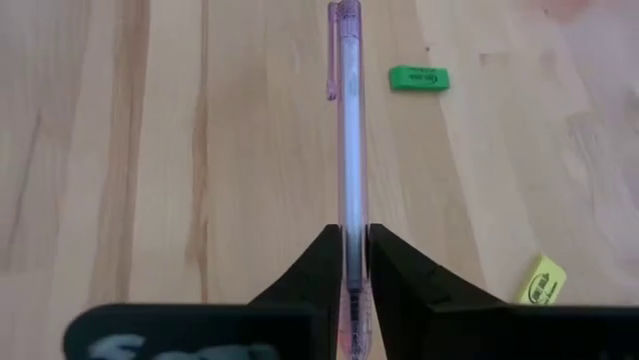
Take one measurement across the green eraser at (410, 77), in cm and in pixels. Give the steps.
Actual span ≈ 5.1 cm
Edge pixels: (388, 77), (449, 79)
Span in the image = √((449 - 388)² + (79 - 77)²) = 61 px
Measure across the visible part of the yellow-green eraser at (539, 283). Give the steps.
Actual span ≈ 2.3 cm
Edge pixels: (527, 277), (558, 293)
Span in the image = √((558 - 527)² + (293 - 277)²) = 35 px
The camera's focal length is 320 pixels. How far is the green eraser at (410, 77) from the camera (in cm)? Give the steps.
Depth = focal length · actual span / span in the image = 320 · 5.1 / 61 = 26.8 cm
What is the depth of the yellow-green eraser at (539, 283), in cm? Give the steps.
Depth = focal length · actual span / span in the image = 320 · 2.3 / 35 = 21.0 cm
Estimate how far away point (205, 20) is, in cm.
27.0
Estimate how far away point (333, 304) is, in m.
0.07
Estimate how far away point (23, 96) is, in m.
0.23
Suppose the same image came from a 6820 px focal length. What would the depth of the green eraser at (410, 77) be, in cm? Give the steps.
Depth = focal length · actual span / span in the image = 6820 · 5.1 / 61 = 570.2 cm
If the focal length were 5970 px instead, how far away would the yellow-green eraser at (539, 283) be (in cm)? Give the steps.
Depth = focal length · actual span / span in the image = 5970 · 2.3 / 35 = 392.3 cm
